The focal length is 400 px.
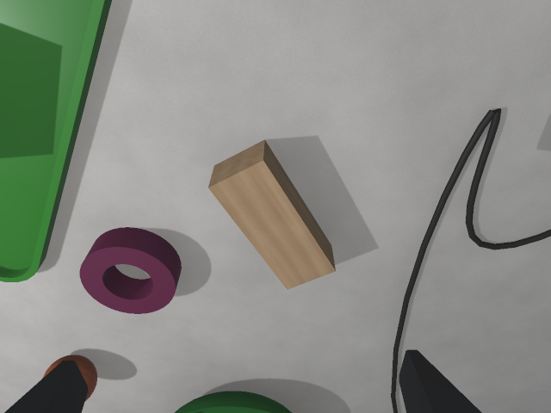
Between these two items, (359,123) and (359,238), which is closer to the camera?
(359,123)

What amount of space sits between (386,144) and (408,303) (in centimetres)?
12.8

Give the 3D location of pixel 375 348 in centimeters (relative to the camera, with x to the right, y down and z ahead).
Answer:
(8.1, 11.5, 32.4)

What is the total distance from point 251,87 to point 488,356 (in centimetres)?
28.9

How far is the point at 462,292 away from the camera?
0.286m

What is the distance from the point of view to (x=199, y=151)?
224 millimetres

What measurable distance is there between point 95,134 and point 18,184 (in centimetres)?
6.0

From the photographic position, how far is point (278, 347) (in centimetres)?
32.4

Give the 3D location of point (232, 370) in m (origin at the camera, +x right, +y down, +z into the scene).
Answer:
(-0.036, 0.140, 0.343)

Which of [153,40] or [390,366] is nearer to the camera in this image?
[153,40]

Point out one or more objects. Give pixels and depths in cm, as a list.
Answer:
- block (272,215): 22.0 cm

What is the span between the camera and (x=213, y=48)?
193 mm

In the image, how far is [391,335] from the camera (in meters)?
0.315

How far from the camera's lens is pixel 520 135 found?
217 millimetres

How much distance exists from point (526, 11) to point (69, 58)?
0.699ft

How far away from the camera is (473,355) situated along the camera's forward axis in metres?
0.328

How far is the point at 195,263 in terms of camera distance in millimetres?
273
